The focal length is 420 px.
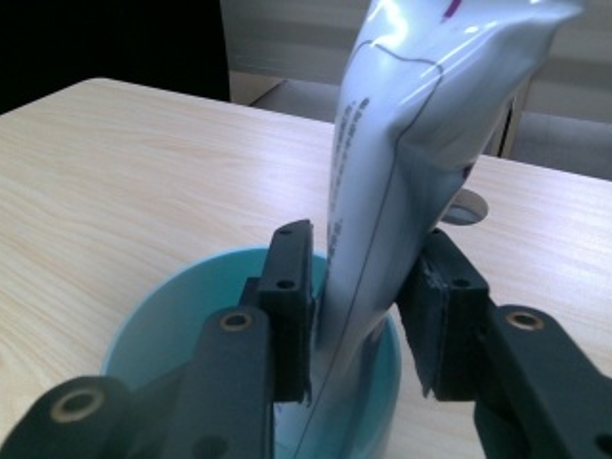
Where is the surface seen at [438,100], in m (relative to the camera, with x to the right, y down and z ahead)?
(0.021, -0.020, 0.065)

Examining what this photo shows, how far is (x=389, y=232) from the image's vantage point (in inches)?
3.07

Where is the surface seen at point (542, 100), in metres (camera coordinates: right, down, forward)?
(0.747, -0.408, 1.282)

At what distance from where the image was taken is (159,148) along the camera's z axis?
0.434 m

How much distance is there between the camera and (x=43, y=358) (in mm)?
244

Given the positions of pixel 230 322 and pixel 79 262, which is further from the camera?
pixel 79 262

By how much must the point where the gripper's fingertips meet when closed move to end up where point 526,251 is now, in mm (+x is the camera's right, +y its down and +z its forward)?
(140, 7, 169)

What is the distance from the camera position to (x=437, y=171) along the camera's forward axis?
7.3 cm

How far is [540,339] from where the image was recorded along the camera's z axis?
0.066 metres

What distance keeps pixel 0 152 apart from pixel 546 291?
1.750ft

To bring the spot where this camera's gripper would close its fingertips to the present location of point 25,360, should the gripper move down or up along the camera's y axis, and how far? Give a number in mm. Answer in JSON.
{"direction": "down", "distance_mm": 68}

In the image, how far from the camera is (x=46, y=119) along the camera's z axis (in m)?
0.511

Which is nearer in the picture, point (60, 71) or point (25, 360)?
point (25, 360)

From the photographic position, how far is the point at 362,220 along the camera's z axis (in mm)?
78

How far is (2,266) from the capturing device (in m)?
0.309

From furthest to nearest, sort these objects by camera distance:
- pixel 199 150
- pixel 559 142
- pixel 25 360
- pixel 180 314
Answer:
pixel 559 142, pixel 199 150, pixel 25 360, pixel 180 314

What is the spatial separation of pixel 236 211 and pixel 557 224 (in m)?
0.246

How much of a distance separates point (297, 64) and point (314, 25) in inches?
6.79

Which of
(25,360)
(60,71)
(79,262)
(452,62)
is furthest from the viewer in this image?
(60,71)

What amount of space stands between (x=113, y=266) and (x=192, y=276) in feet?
0.599

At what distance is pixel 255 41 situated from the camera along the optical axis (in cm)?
165.7

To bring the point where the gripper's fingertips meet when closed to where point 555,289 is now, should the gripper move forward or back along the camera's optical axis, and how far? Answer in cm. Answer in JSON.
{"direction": "forward", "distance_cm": 14.3}

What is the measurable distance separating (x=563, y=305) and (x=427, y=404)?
111mm

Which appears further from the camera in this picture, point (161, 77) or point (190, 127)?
point (161, 77)

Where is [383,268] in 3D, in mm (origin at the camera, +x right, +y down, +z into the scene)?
(15, 8, 81)

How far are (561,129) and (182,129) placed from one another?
5.415 feet

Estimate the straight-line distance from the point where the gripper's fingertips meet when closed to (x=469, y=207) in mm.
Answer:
253
